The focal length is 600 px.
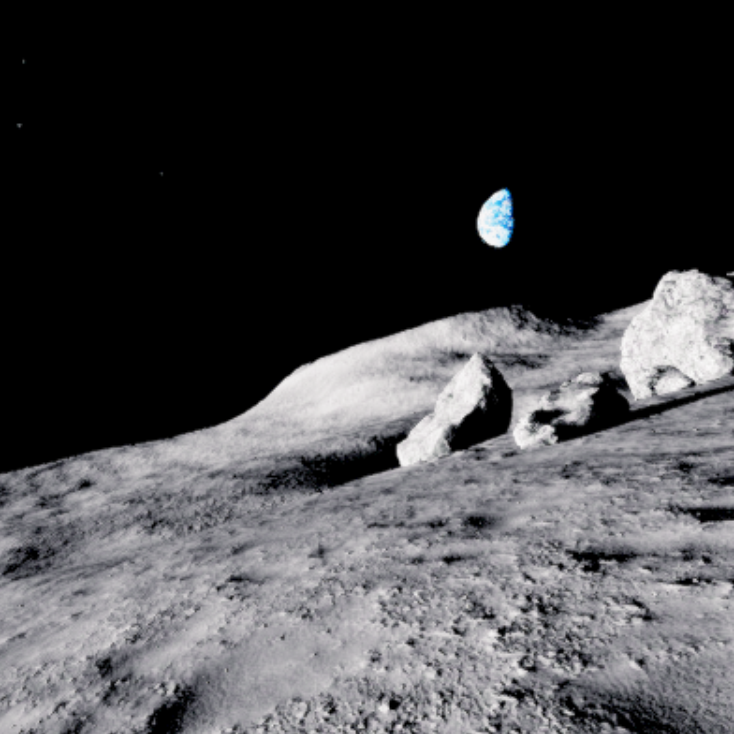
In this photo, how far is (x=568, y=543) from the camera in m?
4.94

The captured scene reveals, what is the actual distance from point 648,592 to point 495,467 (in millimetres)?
8466

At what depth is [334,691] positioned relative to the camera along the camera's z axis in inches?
123

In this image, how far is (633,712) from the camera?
2356 mm

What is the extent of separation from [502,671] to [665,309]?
101 feet

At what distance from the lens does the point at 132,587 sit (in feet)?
26.7

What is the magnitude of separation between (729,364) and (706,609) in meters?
27.9

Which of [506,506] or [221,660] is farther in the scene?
[506,506]

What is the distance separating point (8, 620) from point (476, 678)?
8274 mm

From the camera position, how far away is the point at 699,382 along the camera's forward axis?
1127 inches

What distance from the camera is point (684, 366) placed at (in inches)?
1144

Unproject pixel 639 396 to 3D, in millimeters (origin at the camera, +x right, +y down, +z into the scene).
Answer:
(12391, 1597, 29553)

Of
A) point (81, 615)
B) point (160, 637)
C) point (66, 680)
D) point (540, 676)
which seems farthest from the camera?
point (81, 615)

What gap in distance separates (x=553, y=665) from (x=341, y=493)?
40.1 ft

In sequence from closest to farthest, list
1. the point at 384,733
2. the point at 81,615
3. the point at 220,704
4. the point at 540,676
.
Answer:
1. the point at 384,733
2. the point at 540,676
3. the point at 220,704
4. the point at 81,615

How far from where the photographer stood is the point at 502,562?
4.85m

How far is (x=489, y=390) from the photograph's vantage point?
3382cm

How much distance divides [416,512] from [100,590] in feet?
16.4

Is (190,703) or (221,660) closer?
(190,703)

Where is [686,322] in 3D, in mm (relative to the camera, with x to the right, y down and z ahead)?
(14279, -1743, 29563)

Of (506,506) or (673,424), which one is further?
(673,424)

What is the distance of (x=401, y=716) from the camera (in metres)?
2.70

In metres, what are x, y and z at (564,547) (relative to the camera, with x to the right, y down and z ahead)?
(1.53, 1.46, 4.86)
